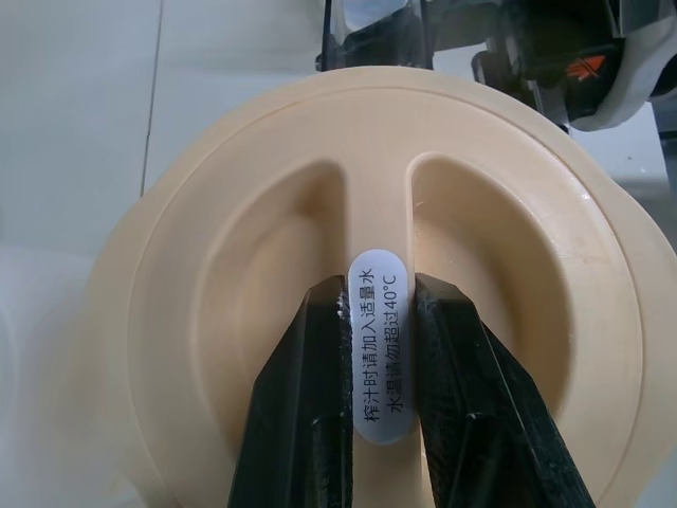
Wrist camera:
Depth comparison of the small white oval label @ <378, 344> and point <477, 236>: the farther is point <477, 236>.
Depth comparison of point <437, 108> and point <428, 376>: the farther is point <437, 108>.
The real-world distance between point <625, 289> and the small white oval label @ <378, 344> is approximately 5.8 cm.
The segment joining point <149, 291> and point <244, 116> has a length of 4.9 cm.
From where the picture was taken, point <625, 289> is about 9.3 cm away.
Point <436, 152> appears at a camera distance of 10.3 cm.
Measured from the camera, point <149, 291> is 9.5 cm away.
